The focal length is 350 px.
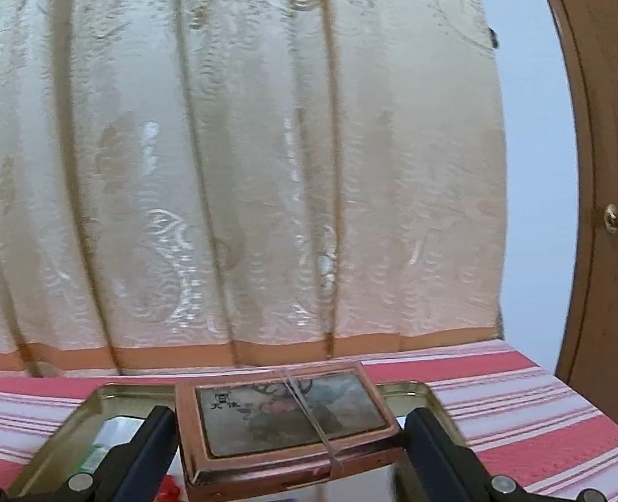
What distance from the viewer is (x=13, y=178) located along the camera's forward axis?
0.994 ft

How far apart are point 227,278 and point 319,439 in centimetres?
31.5

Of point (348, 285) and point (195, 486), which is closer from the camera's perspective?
point (195, 486)

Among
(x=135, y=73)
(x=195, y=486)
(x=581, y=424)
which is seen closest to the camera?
(x=195, y=486)

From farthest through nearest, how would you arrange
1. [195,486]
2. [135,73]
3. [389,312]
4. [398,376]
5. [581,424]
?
[389,312], [398,376], [135,73], [581,424], [195,486]

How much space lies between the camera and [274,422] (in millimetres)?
98

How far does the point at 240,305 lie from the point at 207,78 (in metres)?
0.278

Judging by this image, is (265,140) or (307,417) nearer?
(307,417)

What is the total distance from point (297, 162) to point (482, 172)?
22.7 cm

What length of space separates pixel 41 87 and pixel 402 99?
1.348ft

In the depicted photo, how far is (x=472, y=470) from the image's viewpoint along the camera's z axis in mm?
68

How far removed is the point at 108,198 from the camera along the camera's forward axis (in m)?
0.343

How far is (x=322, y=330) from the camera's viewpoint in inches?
16.13

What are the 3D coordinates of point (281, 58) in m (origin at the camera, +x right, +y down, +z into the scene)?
(-0.025, -0.206, 0.330)

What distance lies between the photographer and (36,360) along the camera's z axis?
375 millimetres

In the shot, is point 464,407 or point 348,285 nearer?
point 464,407

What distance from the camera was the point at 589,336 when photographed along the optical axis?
57.0cm

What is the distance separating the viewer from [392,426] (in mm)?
102

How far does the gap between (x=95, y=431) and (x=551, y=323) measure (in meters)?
0.735

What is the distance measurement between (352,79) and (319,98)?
4.5 centimetres

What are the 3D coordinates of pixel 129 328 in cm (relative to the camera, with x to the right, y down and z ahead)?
(-21.6, 8.6, 37.4)

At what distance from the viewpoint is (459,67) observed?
355mm

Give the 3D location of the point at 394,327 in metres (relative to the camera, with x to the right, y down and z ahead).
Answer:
(0.110, 0.094, 0.426)
